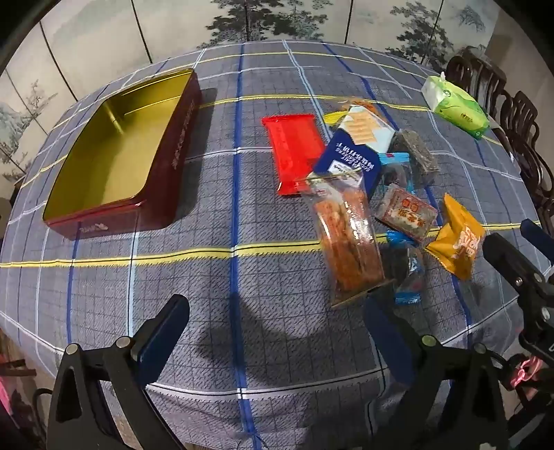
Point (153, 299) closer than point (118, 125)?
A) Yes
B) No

A

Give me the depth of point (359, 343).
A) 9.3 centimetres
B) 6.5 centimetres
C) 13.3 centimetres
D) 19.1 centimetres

C

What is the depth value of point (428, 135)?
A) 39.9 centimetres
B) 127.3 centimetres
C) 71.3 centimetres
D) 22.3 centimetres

D

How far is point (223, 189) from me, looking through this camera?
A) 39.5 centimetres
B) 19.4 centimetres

B

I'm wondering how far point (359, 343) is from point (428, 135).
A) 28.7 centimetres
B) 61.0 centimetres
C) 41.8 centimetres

A

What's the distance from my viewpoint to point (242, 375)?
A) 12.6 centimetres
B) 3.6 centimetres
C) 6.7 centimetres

A

